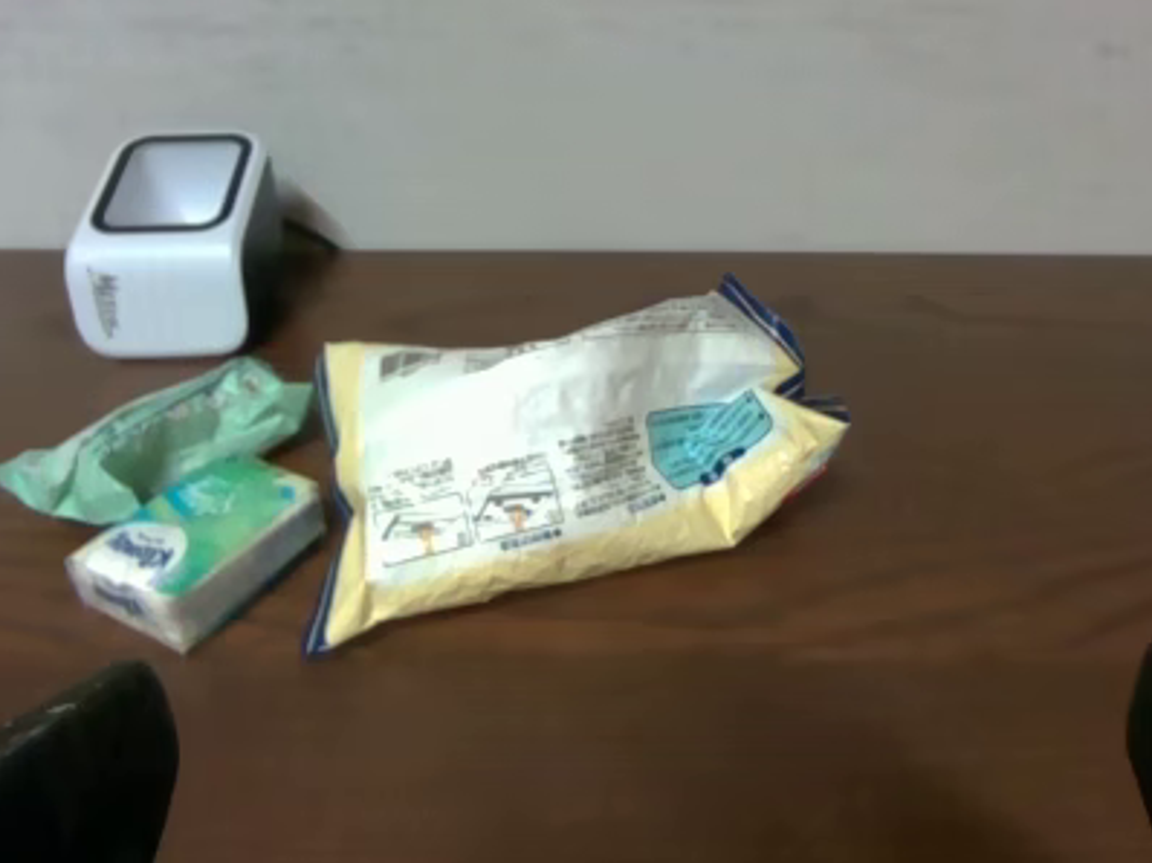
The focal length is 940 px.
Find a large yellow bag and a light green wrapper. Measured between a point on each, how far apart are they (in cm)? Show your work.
Large yellow bag: at (580, 456), depth ≈ 33.2 cm
Light green wrapper: at (227, 412), depth ≈ 39.4 cm
Gap across the image ≈ 15.3 cm
Depth gap = 39.4 - 33.2 = 6.2 cm
Distance = sqrt(gap across the image^2 + depth gap^2) = sqrt(15.3^2 + 6.2^2) = 16.5 cm
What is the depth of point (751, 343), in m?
0.364
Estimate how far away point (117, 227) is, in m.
0.473
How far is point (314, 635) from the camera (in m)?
0.311
